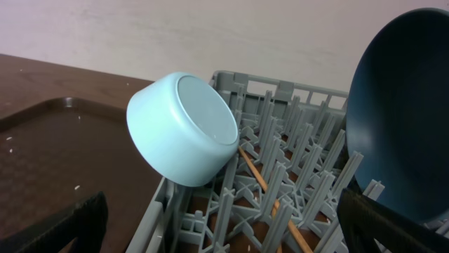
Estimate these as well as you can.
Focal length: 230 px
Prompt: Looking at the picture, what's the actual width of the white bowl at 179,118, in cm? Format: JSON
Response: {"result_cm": 10.1}

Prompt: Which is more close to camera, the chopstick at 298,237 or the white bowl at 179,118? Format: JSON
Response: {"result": "white bowl"}

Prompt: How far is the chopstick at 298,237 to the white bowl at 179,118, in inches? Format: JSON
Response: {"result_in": 7.0}

